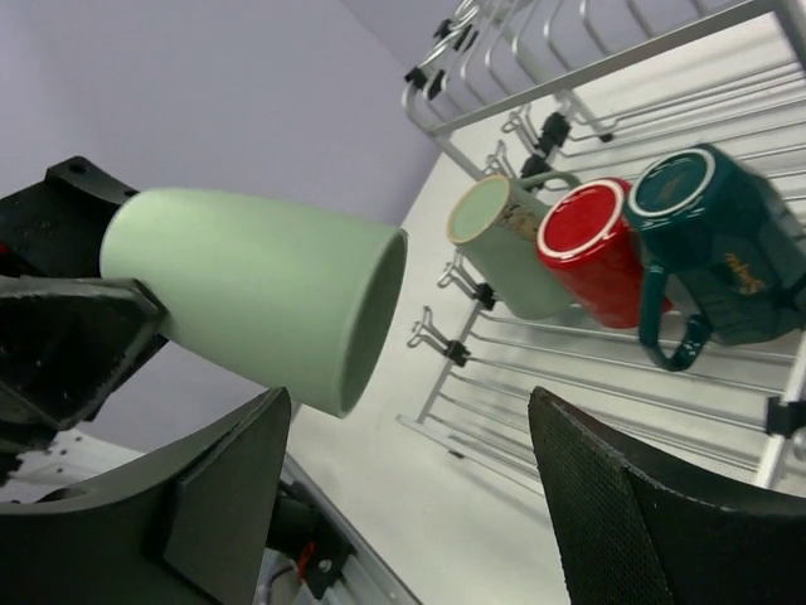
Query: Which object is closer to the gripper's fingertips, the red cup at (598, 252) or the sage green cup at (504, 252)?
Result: red cup
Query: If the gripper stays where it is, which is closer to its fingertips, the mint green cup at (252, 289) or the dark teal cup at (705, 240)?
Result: mint green cup
